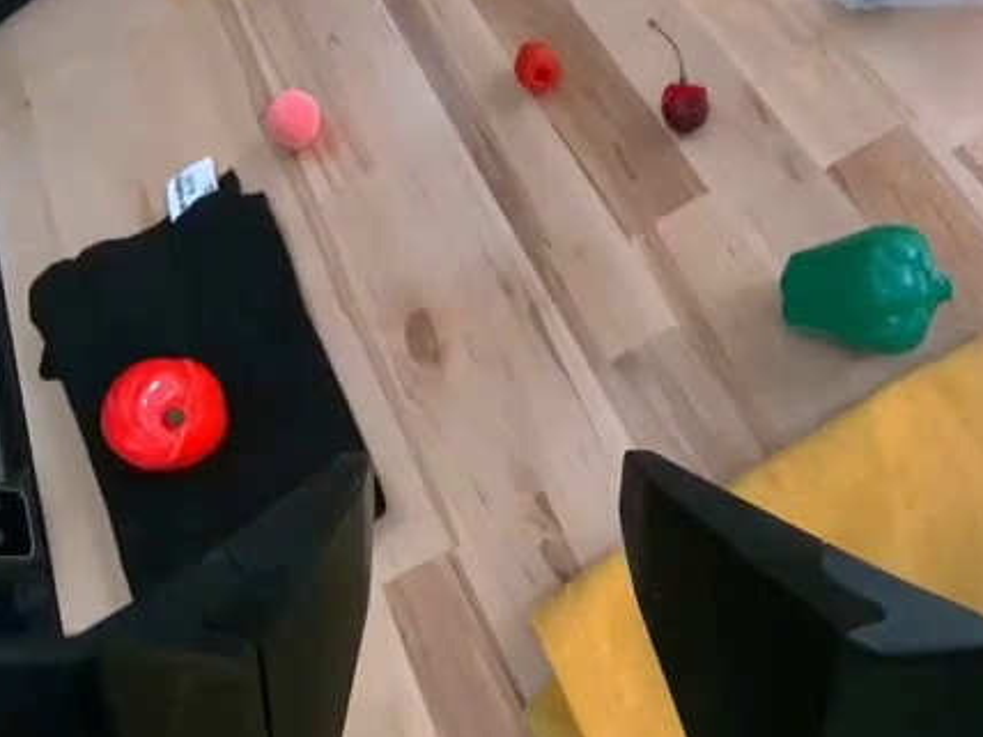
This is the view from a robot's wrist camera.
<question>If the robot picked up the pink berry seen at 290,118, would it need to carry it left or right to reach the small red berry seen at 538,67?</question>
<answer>right</answer>
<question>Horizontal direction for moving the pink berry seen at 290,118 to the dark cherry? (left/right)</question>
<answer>right</answer>
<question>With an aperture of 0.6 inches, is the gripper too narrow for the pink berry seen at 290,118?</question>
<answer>yep</answer>
